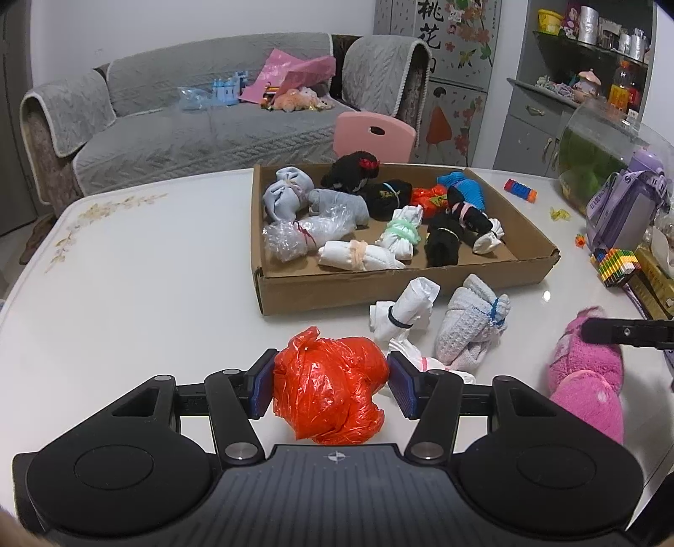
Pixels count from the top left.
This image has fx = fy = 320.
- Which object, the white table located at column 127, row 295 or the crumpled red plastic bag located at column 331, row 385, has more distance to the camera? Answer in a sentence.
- The white table is further.
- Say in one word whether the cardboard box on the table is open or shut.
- Open
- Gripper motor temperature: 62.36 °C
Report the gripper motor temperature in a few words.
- 62.36 °C
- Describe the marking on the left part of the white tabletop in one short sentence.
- It has a pale tan floral or leafy design.
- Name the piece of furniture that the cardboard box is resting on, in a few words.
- A white table
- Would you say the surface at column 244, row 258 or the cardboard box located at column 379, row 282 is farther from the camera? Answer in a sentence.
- The surface at column 244, row 258 lies farther out.
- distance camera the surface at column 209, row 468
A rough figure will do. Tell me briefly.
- 0.05 metres from the camera.
